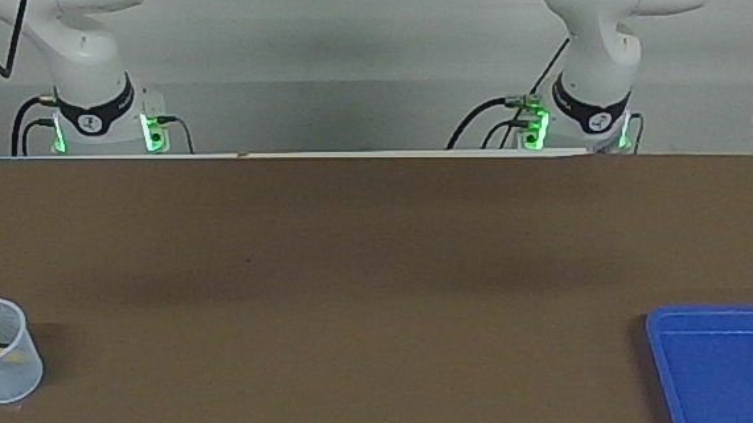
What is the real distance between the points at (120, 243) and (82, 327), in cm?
14.5
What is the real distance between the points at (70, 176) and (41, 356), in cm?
32.6
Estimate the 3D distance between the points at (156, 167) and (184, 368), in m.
0.363
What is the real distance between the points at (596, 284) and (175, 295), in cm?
57.2
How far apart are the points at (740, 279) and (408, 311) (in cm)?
46.0
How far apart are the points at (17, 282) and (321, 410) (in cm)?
45.8
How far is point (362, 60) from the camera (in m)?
1.861
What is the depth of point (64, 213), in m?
1.170
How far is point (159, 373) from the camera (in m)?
1.019
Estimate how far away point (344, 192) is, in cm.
120.5
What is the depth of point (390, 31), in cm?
180.9
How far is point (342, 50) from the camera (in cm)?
184.2
